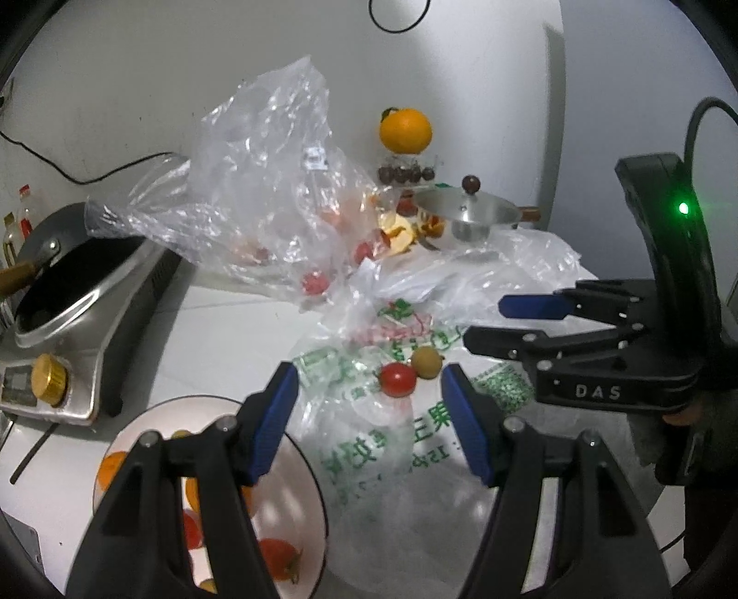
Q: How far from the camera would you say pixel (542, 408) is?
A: 18.9 cm.
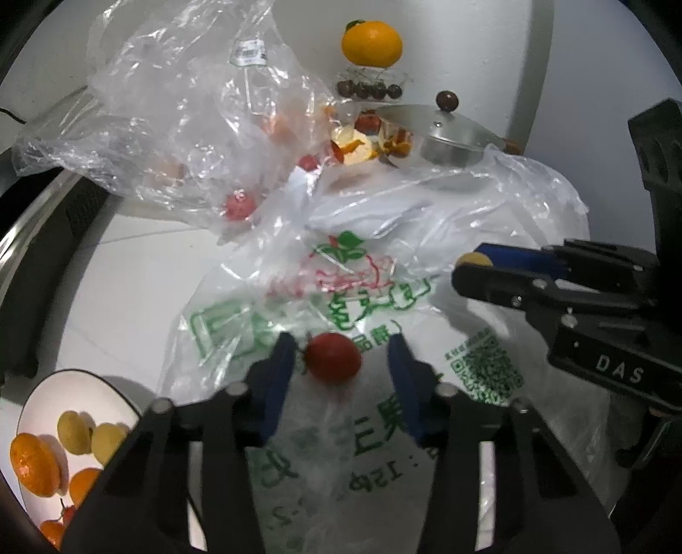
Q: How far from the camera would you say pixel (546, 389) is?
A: 12.2 cm.
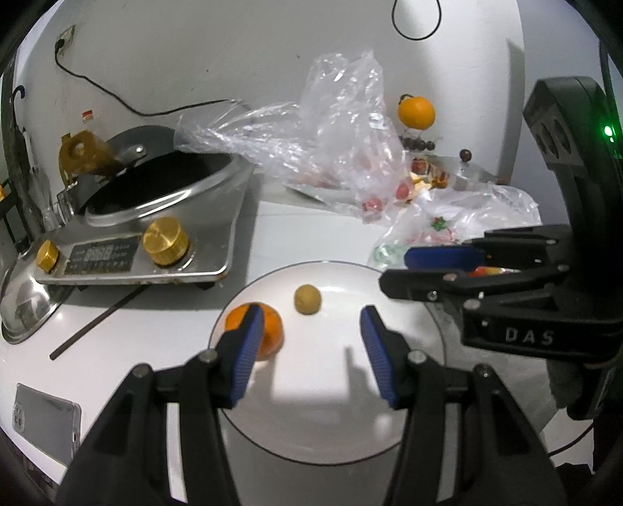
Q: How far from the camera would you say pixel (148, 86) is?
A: 39.5 cm.
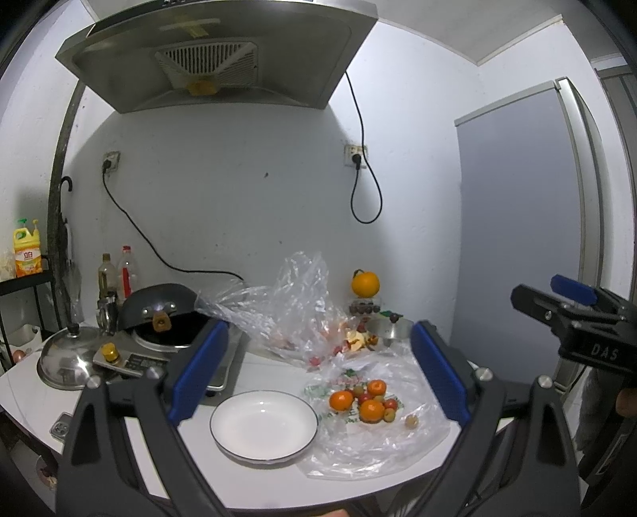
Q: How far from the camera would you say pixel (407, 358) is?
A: 48.5 cm.
